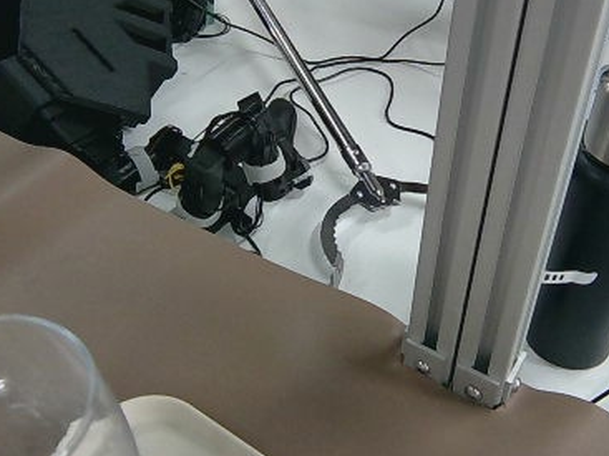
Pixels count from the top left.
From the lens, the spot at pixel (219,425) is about 43.1 centimetres away.
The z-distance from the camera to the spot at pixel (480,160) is 35.1 centimetres.
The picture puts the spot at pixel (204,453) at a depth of 42.5 centimetres.
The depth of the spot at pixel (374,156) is 81.4 centimetres.
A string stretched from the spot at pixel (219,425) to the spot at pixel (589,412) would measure 21.0 centimetres.
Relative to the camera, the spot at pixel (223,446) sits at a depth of 42.5 centimetres.
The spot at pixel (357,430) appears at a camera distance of 43.4 centimetres.
